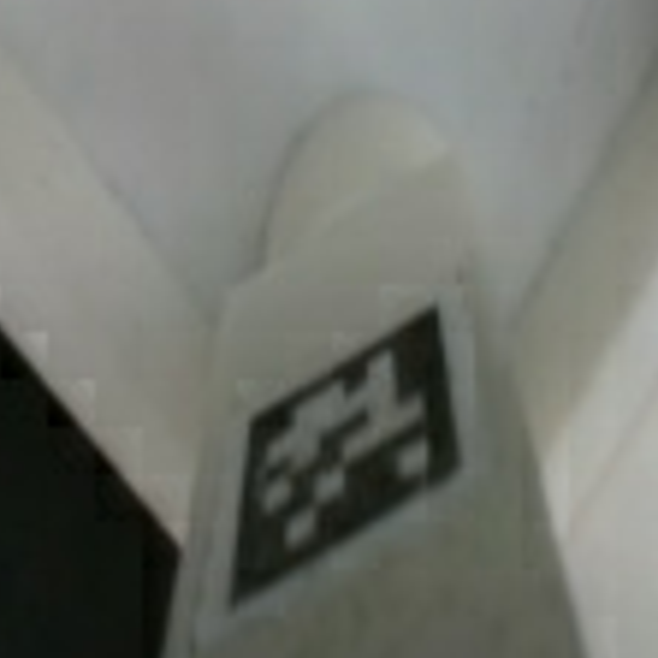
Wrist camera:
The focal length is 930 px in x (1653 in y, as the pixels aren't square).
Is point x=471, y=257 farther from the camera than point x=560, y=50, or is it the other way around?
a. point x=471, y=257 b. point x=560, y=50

b

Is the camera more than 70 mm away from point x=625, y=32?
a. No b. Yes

b

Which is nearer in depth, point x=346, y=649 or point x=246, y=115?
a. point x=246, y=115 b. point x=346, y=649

b

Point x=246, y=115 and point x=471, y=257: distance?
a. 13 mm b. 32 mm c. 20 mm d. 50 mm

d

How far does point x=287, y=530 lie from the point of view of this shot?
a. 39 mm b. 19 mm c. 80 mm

c

